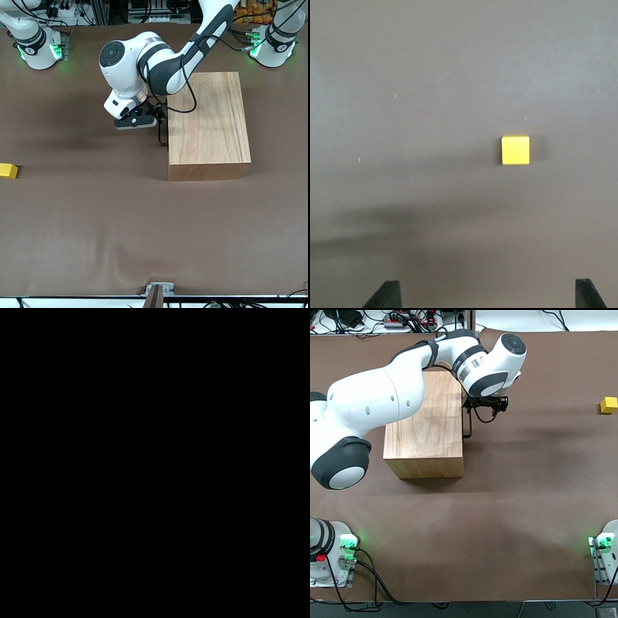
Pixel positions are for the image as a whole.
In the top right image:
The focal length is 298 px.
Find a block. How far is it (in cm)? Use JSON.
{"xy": [515, 150], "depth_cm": 53.7}
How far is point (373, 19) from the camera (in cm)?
54.2
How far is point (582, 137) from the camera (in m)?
0.575
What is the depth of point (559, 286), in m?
0.647
